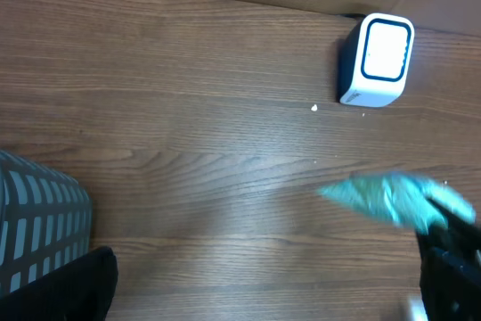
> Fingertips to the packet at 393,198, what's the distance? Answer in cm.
20.0 cm
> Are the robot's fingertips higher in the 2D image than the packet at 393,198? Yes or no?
no
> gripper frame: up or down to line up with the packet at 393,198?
down
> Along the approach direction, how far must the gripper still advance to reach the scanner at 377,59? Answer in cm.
38.4 cm
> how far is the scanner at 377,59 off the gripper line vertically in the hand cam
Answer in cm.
up: 2.0 cm
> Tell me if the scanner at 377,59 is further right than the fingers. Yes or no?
yes
